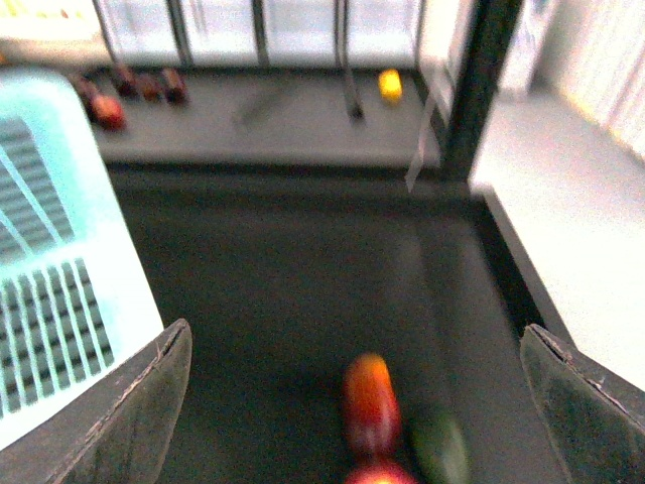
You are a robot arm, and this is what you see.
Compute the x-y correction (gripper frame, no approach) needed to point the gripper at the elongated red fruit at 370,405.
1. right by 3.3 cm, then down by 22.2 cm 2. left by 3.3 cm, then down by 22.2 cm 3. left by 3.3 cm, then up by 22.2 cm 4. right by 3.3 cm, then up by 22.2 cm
1.
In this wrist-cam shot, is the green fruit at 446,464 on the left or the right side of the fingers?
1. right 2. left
1.
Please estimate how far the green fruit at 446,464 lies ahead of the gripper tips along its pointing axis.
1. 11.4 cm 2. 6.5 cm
1.
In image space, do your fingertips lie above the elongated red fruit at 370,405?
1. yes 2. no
1.
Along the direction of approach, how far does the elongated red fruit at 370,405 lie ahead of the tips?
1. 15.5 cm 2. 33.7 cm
1.
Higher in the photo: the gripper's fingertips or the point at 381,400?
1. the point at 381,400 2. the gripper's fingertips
2.
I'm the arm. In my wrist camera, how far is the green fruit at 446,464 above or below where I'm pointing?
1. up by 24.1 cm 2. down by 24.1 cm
2.
